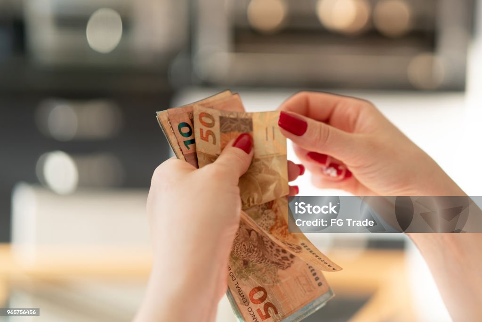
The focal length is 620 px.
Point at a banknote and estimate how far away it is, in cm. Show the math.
Pixel: (264, 150)
Edge pixels: (195, 104), (287, 192)
Span in the image = √((287 - 195)² + (192 - 104)²) = 127 px
Physical span ≈ 9.3 cm
Depth = focal length × physical span / span in the image = 620 × 9.3 / 127 = 45.4 cm
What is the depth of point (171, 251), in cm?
36.0
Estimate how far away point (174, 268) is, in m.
0.356
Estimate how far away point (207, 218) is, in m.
0.369
